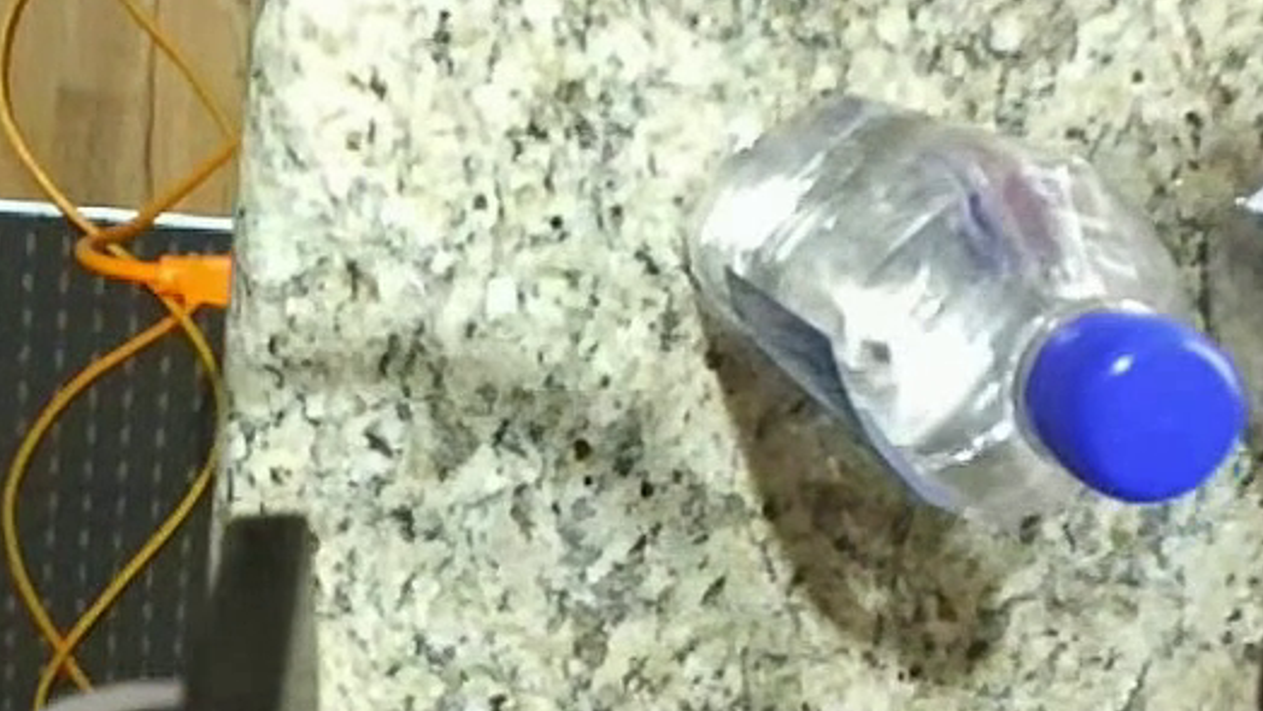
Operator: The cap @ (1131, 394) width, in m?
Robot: 0.034 m
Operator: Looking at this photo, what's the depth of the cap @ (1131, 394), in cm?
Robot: 28.6 cm
